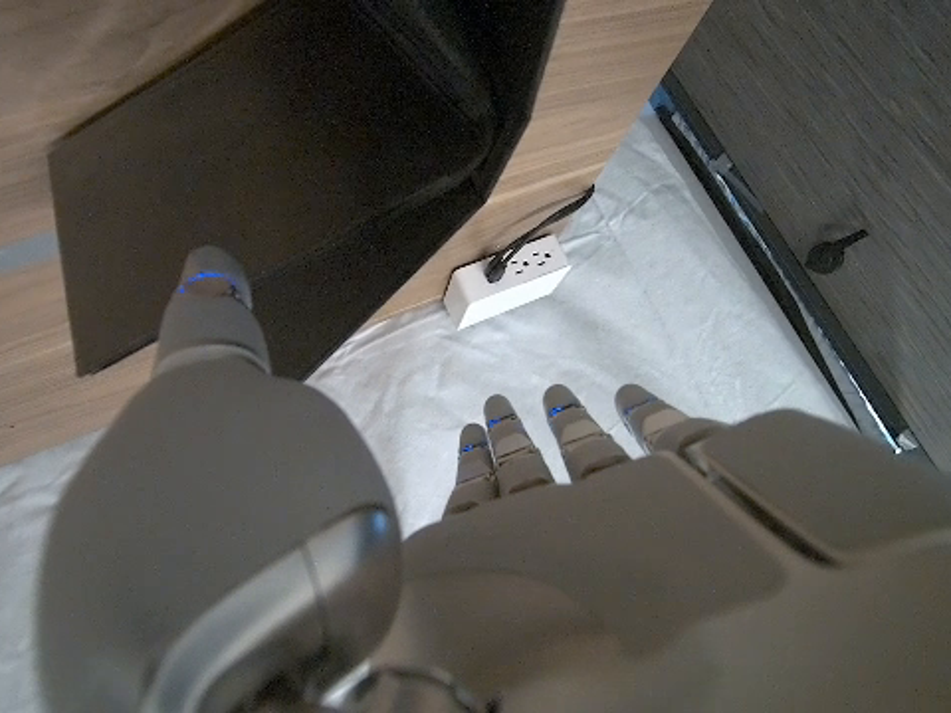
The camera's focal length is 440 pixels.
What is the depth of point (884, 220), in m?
1.190
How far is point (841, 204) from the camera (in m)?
1.266
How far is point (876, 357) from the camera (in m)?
1.305
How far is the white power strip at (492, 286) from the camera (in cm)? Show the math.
True size ≈ 15.2 cm
Opposite edges: (444, 304), (565, 259)
Size in pixels = sqrt((565 - 444)^2 + (304 - 259)^2) = 129 px
Distance = focal length * true size / size in pixels = 440 * 15.2 / 129 = 51.8 cm
